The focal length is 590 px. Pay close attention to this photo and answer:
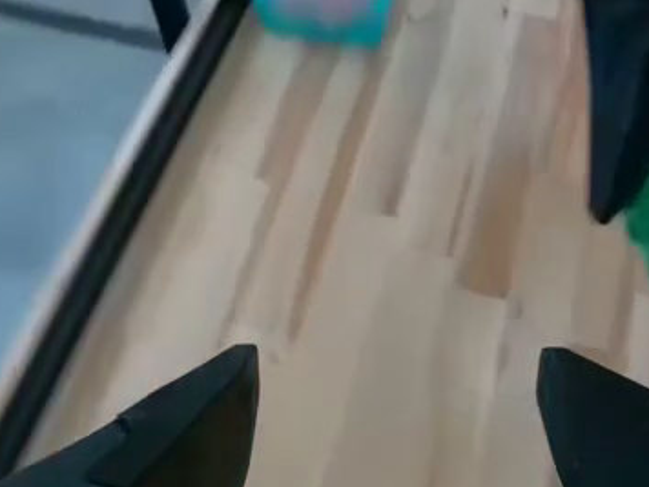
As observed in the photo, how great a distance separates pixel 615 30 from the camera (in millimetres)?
176

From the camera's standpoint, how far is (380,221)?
446 mm

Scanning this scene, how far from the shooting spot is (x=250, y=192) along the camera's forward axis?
0.463 meters

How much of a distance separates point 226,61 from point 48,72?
138.5 cm

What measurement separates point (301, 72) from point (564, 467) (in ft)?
1.543

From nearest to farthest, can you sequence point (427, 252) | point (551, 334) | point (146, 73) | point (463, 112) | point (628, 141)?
point (628, 141)
point (551, 334)
point (427, 252)
point (463, 112)
point (146, 73)

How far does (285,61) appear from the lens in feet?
1.733

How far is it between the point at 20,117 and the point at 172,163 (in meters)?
1.356

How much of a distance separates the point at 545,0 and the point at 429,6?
0.111 meters

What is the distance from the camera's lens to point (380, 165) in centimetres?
47.2

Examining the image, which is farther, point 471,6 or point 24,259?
point 24,259

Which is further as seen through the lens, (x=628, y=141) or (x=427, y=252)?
(x=427, y=252)

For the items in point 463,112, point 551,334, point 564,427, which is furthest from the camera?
point 463,112

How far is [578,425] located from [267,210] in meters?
0.379

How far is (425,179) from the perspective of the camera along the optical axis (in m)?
0.463

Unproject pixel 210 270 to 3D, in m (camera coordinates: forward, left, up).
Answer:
(0.432, 0.082, -0.020)

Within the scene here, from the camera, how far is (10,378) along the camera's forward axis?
1.268ft

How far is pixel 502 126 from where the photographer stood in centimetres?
48.6

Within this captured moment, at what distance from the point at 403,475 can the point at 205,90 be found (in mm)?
348

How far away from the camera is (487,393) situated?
1.246 feet

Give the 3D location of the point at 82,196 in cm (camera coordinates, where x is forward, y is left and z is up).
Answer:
(148.6, 59.0, 11.5)

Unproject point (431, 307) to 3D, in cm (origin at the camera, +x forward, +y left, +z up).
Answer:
(41.1, -7.5, -4.5)
